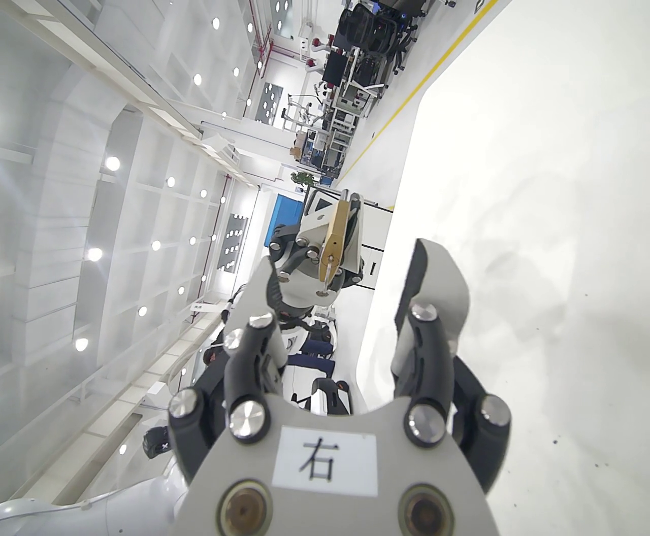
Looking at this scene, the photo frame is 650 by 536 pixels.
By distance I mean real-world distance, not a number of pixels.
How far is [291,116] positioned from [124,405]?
7599 mm

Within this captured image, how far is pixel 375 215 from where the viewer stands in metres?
2.310

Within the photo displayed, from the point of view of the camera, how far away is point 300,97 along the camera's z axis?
641.9 centimetres

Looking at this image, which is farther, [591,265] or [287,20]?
[287,20]

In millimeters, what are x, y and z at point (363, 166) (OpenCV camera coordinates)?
(659, -1663, 4565)

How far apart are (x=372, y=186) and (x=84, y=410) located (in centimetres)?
596.4

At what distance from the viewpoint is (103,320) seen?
12.727 feet

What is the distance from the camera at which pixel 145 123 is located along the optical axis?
3.859 metres

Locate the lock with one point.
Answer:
(336,238)

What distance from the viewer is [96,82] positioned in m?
2.851

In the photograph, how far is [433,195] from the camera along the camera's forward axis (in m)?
0.348

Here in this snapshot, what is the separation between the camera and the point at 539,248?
178 mm

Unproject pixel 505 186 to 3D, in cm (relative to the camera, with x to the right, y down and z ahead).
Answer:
(16.6, -6.5, 22.4)

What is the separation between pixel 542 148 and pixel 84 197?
4.721 metres

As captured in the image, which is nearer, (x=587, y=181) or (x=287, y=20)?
(x=587, y=181)

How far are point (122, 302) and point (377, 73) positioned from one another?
21.919 ft

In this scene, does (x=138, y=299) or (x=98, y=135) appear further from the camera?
(x=138, y=299)

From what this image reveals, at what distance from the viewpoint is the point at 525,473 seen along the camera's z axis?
0.479ft
